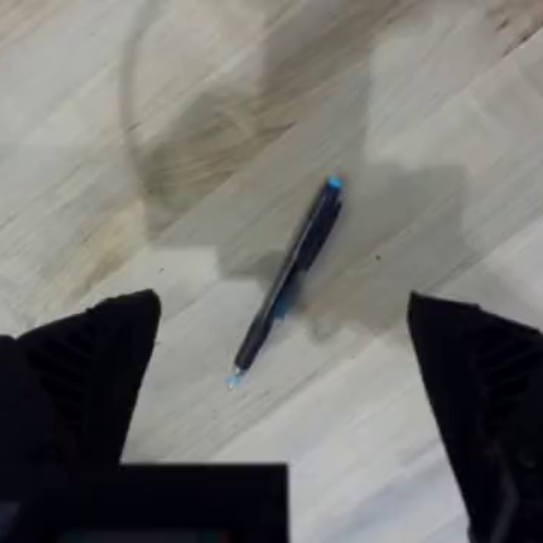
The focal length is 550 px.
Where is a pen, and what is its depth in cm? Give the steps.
Position in the image: (287, 284)
Edge pixels: (242, 376), (340, 179)
Apparent span = sqrt((340 - 242)^2 + (376 - 179)^2) = 220 px
Physical span ≈ 13.9 cm
Depth = focal length * physical span / apparent span = 550 * 13.9 / 220 = 34.8 cm
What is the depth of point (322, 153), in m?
0.324
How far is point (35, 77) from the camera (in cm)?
31.0
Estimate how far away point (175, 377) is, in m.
0.358
